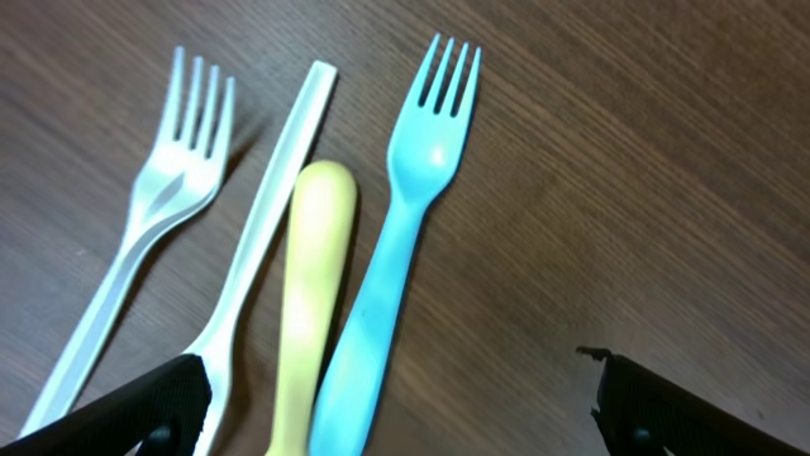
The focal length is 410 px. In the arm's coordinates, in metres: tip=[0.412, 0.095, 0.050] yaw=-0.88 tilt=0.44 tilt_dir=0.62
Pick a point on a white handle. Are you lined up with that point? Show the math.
White handle: pixel (274, 217)
Spot straight below the gripper: (398, 321)
Error right in the image ≈ -0.045 m
Error up in the image ≈ 0.036 m
Image right, in the arm's axes = (cos(yaw), sin(yaw)) = (cos(-0.88), sin(-0.88)) = (0.637, -0.771)
Image up, in the arm's axes = (-sin(yaw), cos(yaw)) = (0.771, 0.637)
Move = error right * image right + error up * image up = -0.045 * (0.637, -0.771) + 0.036 * (0.771, 0.637) = (-0.001, 0.058) m
Goal = tip + move = (0.412, 0.095) + (-0.001, 0.058) = (0.411, 0.153) m
Length of the move = sqrt((-0.001)^2 + 0.058^2) = 0.058 m
Lined up (within 0.02 m)? 0.058 >= 0.02, so no
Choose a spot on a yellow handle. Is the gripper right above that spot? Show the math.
Yellow handle: pixel (310, 291)
Spot straight below the gripper: (398, 321)
Error right in the image ≈ -0.031 m
Error up in the image ≈ 0.010 m
Image right, in the arm's axes = (cos(yaw), sin(yaw)) = (cos(-0.88), sin(-0.88)) = (0.637, -0.771)
Image up, in the arm's axes = (-sin(yaw), cos(yaw)) = (0.771, 0.637)
Move = error right * image right + error up * image up = -0.031 * (0.637, -0.771) + 0.010 * (0.771, 0.637) = (-0.012, 0.030) m
Goal = tip + move = (0.412, 0.095) + (-0.012, 0.030) = (0.400, 0.125) m
Length of the move = sqrt((-0.012)^2 + 0.030^2) = 0.032 m
Lined up (within 0.02 m)? 0.032 >= 0.02, so no
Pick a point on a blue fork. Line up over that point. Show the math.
Blue fork: pixel (394, 241)
Spot straight below the gripper: (398, 321)
Error right in the image ≈ -0.001 m
Error up in the image ≈ 0.028 m
Image right, in the arm's axes = (cos(yaw), sin(yaw)) = (cos(-0.88), sin(-0.88)) = (0.637, -0.771)
Image up, in the arm's axes = (-sin(yaw), cos(yaw)) = (0.771, 0.637)
Move = error right * image right + error up * image up = -0.001 * (0.637, -0.771) + 0.028 * (0.771, 0.637) = (0.021, 0.019) m
Goal = tip + move = (0.412, 0.095) + (0.021, 0.019) = (0.433, 0.114) m
Length of the move = sqrt(0.021^2 + 0.019^2) = 0.028 m
Lined up before the move (within 0.02 m)? 0.028 >= 0.02, so no
